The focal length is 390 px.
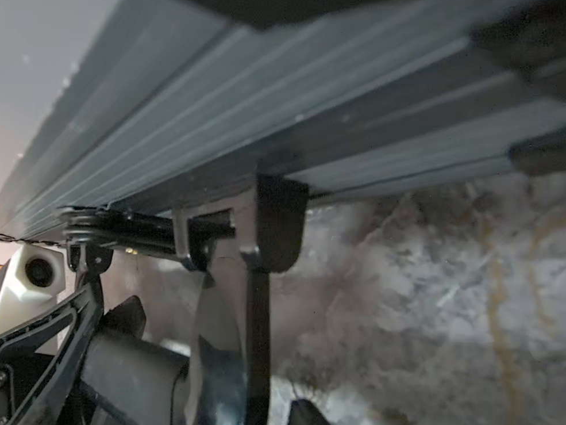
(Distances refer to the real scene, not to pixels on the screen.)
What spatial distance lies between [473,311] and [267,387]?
47 millimetres

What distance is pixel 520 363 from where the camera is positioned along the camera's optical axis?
9.2 cm

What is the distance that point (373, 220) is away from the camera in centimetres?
11.8

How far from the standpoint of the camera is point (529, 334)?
0.091 meters

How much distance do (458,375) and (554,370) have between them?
0.017 metres

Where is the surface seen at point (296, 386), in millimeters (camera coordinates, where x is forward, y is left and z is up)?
(128, -3, -51)

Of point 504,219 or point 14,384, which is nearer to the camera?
point 504,219

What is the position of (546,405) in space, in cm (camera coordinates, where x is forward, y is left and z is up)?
(8.8, -4.6, -3.3)

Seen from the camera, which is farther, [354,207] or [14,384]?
[14,384]

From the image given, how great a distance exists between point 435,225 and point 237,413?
0.207 feet

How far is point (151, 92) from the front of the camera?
4.8 centimetres

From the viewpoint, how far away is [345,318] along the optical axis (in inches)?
4.72

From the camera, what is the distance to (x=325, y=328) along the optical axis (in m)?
0.124

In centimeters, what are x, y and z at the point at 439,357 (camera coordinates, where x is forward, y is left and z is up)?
(10.2, -3.4, -3.1)

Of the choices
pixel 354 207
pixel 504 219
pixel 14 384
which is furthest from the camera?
pixel 14 384

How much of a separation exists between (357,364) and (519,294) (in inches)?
1.64

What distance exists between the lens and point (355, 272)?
0.120 m

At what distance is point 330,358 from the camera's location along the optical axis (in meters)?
0.121

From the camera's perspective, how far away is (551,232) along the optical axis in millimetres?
91

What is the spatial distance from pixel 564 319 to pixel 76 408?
17.6 cm

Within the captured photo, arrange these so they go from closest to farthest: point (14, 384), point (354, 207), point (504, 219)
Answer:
point (504, 219)
point (354, 207)
point (14, 384)

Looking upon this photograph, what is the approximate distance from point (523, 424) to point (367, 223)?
0.166ft
